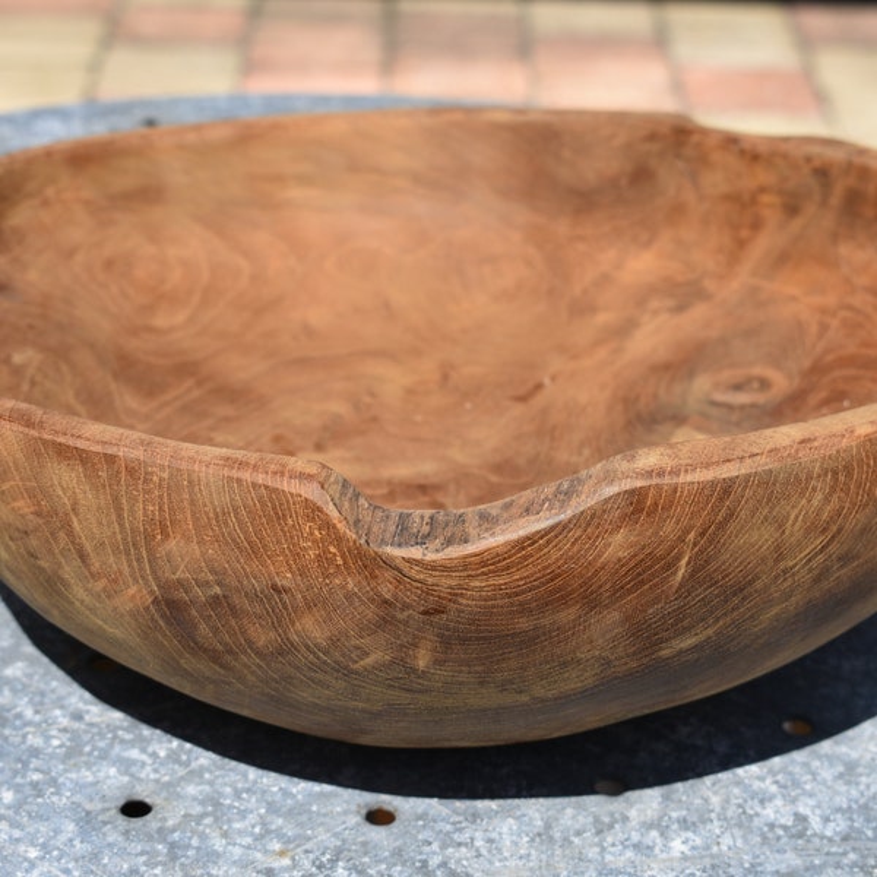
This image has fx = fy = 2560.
depth from camera for the terracotta tile near (602, 75)
Options: 4.09m | 2.22m
Answer:
2.22m
What depth would a depth sensor at the camera report for the spot at (32, 177)?
Options: 1.35m | 0.61m | 0.90m | 2.02m
Answer:
1.35m
the spot at (553, 82) or the spot at (21, 206) nearer to camera
Options: the spot at (553, 82) | the spot at (21, 206)
Answer:
the spot at (21, 206)
Quick one: depth of the spot at (624, 28)?
Options: 4.62m | 3.29m | 2.35m
Answer:
2.35m
Between the terracotta tile near (602, 75) and the spot at (624, 28), what's the distance?
Options: 0.70m | 0.25m | 0.42m | 0.15m
Answer:
0.15m
Report the point-to-point distance between the spot at (553, 82) and the spot at (21, 206).
Options: 0.64m | 0.93m | 0.44m
Answer:
0.93m
